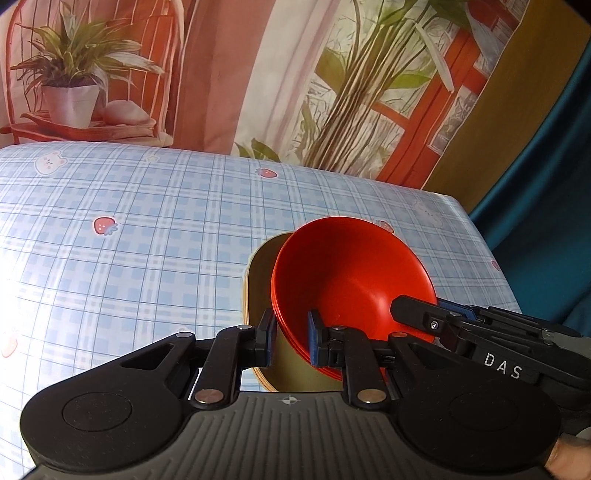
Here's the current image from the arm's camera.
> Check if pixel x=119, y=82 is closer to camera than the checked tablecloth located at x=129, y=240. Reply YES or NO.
NO
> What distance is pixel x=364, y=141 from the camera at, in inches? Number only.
17.3
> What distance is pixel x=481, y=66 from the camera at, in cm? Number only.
30.4
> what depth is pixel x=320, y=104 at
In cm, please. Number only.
39.0
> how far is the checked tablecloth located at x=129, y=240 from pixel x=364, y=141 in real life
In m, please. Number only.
0.389
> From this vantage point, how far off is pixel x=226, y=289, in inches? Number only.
9.0
